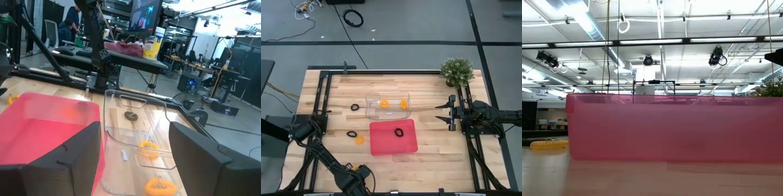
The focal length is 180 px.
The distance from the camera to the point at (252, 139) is 296 centimeters.
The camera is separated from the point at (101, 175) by 26 centimeters.
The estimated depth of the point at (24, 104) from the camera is 41 centimeters.
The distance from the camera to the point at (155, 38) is 113 centimeters.
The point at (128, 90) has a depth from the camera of 85 centimeters.
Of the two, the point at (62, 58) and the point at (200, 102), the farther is the point at (200, 102).
